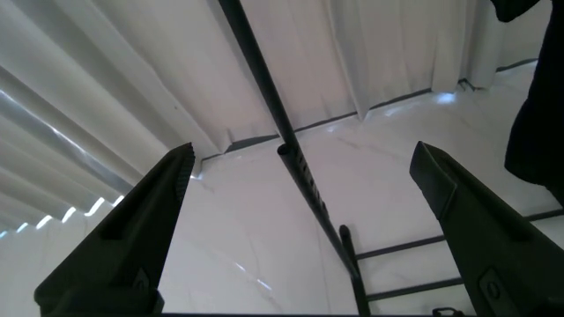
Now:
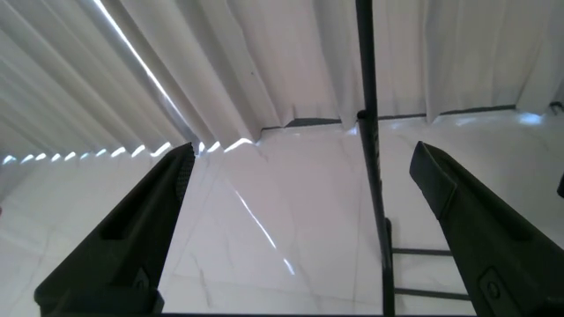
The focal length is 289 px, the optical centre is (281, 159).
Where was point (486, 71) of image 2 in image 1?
[399, 62]
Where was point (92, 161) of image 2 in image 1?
[13, 238]
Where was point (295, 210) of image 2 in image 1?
[253, 239]
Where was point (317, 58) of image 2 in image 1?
[239, 80]
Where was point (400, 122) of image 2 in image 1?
[335, 125]
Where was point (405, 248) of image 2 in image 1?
[368, 252]
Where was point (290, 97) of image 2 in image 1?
[222, 122]
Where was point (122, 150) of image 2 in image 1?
[49, 218]
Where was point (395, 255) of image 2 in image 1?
[360, 262]
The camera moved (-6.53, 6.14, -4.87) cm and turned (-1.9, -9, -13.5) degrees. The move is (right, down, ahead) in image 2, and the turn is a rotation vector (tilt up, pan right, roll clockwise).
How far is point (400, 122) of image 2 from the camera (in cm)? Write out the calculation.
In image 1: (335, 125)
Lens distortion: small
Corrected for the turn = (335, 125) rotated by (1.9, 9, 13.5) degrees = (392, 133)
Parallax in y = 133 - 122 = 11 px
Pixels from centre = 133 - 159 = -26 px
Depth = (focal length · move down - pixels from centre · move ahead) / parallax = (289 · 6.14 - (-26) · (-4.87)) / 11 = (1774.46 - 126.62) / 11 = 1647.84 / 11 = 149.8 cm
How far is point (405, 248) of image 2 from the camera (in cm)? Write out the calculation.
In image 1: (368, 252)
Lens distortion: small
Corrected for the turn = (368, 252) rotated by (1.9, 9, 13.5) degrees = (394, 270)
Parallax in y = 270 - 248 = 22 px
Pixels from centre = 270 - 159 = 111 px
Depth = (focal length · move down - pixels from centre · move ahead) / parallax = (289 · 6.14 - 111 · (-4.87)) / 22 = (1774.46 - (-540.57)) / 22 = 2315.03 / 22 = 105.2 cm
